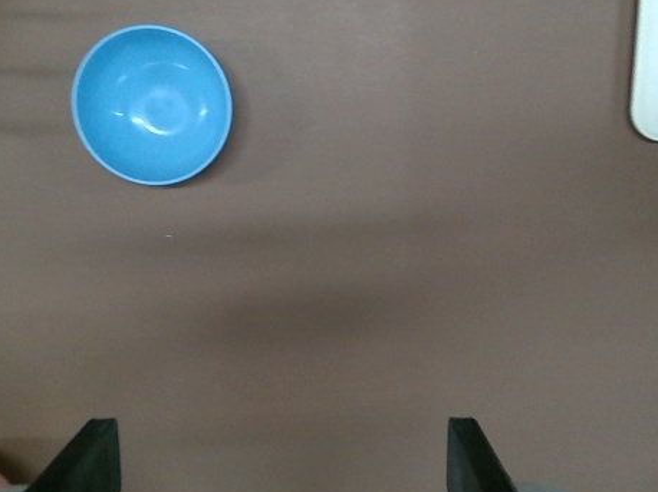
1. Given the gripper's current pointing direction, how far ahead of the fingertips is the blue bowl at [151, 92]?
About 36.6 cm, forward only.
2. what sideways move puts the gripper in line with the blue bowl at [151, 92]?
My estimate is 14.7 cm to the left.
